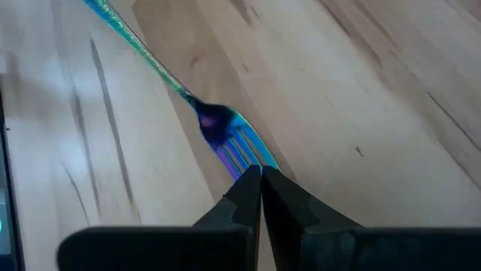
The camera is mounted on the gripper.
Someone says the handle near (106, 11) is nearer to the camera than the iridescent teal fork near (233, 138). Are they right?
No
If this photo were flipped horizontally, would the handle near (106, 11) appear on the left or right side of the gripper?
Right
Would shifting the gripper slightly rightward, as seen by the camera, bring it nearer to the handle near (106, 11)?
No
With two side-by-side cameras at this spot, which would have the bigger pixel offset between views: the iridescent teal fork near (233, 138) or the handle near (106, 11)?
The iridescent teal fork
